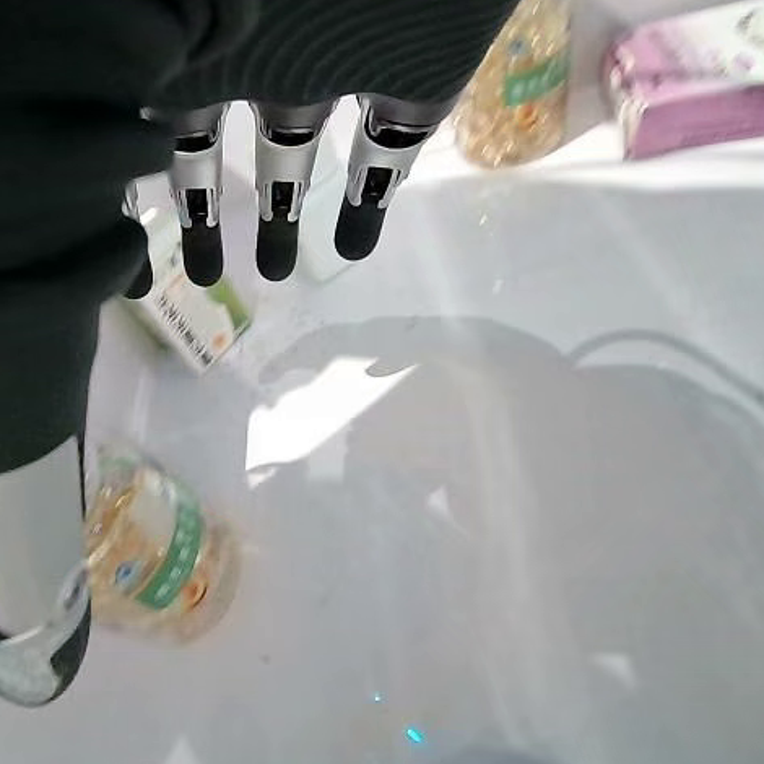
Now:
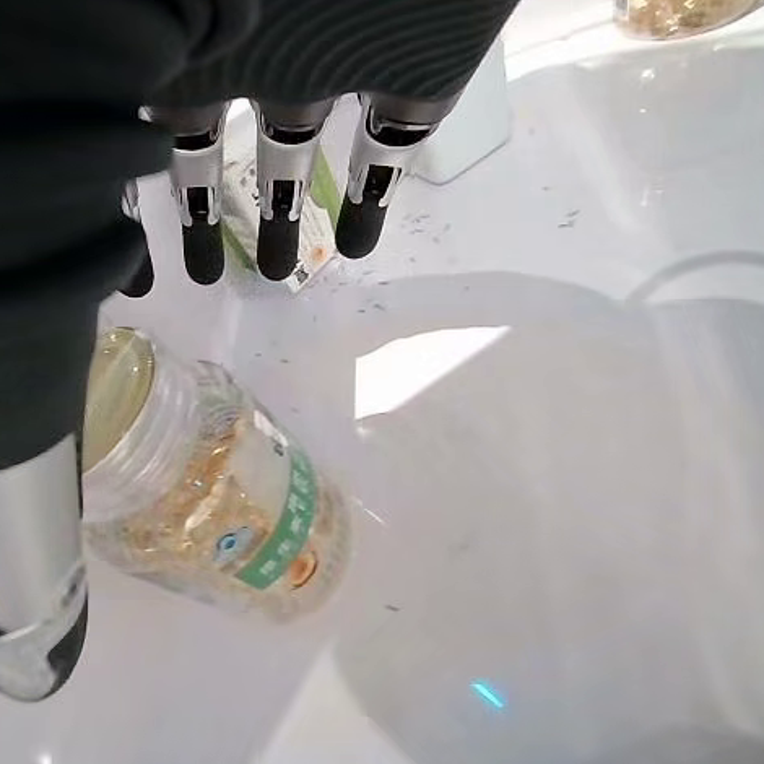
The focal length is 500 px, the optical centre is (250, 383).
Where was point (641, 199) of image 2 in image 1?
[465, 305]
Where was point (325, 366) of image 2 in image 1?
[222, 439]
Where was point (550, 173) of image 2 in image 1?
[403, 277]
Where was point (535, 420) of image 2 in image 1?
[379, 489]
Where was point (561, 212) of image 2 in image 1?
[409, 312]
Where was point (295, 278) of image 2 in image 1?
[199, 363]
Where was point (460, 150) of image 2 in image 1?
[337, 253]
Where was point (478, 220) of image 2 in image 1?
[349, 314]
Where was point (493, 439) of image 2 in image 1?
[347, 506]
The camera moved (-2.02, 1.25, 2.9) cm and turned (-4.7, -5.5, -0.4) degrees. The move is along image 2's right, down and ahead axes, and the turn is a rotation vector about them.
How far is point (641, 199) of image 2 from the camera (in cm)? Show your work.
Match in image 1: (465, 305)
Lens distortion: small
With the camera's turn undone = (465, 305) rotated by (4.7, 5.5, 0.4) degrees = (530, 259)
Disparity in x = 530 − 641 = -111 px
Pixels from centre = 530 − 250 = 280 px
Depth = (focal length × move right − pixels from centre × move ahead) / disparity = (500 × (-2.02) − 280 × 2.9) / (-111) = (-1010 − 812) / (-111) = -1822 / (-111) = 16.4 cm
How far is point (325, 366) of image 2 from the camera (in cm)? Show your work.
Match in image 1: (222, 439)
Lens distortion: small
With the camera's turn undone = (222, 439) rotated by (4.7, 5.5, 0.4) degrees = (270, 398)
Disparity in x = 270 − 325 = -55 px
Pixels from centre = 270 − 250 = 20 px
Depth = (focal length × move right − pixels from centre × move ahead) / disparity = (500 × (-2.02) − 20 × 2.9) / (-55) = (-1010 − 58) / (-55) = -1068 / (-55) = 19.4 cm
